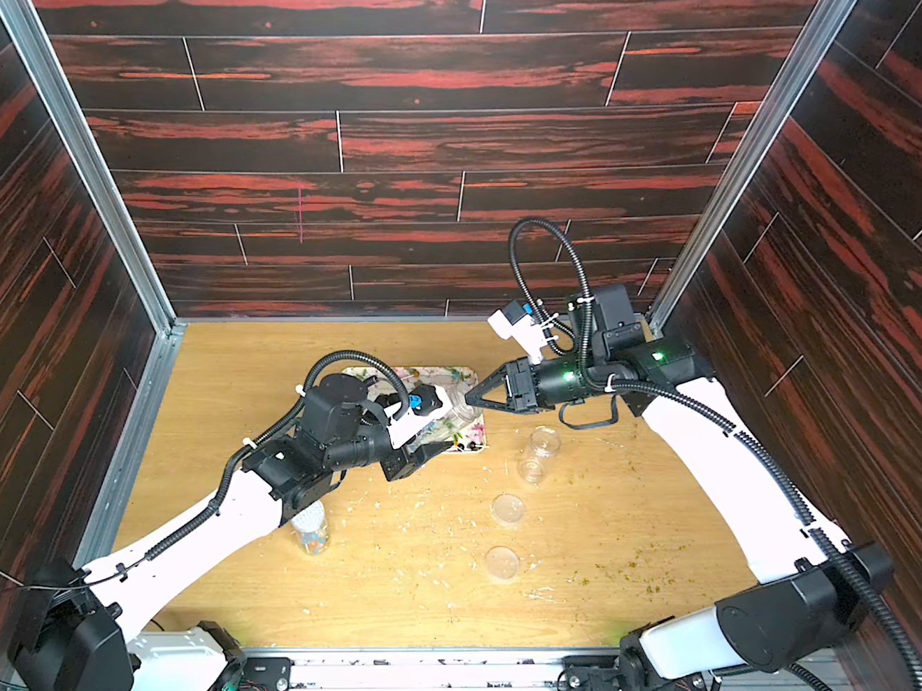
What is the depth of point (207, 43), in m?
0.787
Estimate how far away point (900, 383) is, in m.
0.661
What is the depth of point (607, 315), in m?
0.567
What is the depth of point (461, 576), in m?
0.852
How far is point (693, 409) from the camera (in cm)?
48.0
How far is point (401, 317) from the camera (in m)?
1.239
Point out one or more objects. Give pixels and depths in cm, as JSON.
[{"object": "clear plastic jar lid", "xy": [509, 510], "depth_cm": 92.4}]
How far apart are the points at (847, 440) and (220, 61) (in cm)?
109.9
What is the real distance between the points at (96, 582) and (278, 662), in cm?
43.4
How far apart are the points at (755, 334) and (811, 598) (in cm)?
67.1
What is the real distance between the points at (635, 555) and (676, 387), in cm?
50.5
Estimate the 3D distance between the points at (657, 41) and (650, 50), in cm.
1.3
